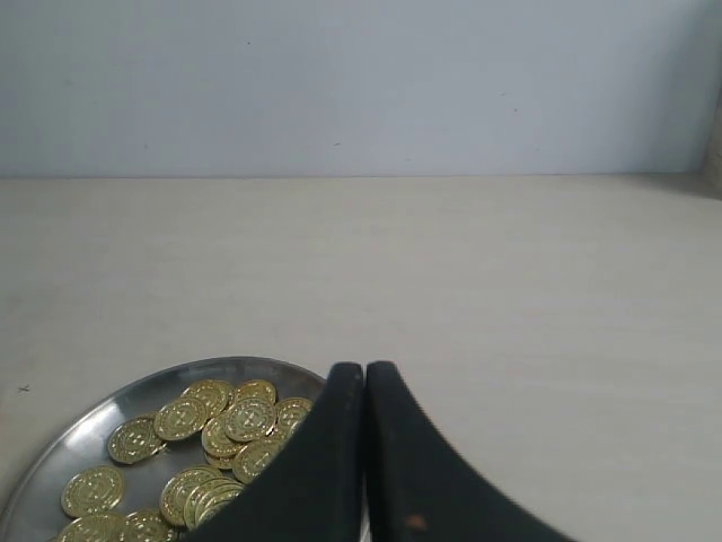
i need the depth for point <350, 486>
(Unit: cm) approximately 7.3cm
Please tell me the depth of point <226, 253> as seen from the camera. (Unit: cm) approximately 55.2cm
Work out whether point <328, 431> or point <573, 164> is the more distant one. point <573, 164>
Determine the distance from point <686, 180> to point <350, 486>. (Unit: cm) approximately 70.2cm
What is the depth separation between point <64, 367> and point <686, 180>, the farther of the two, in cm? approximately 23.2cm
Give me the range from the camera to point <261, 137>. (Unit: cm) approximately 67.7cm
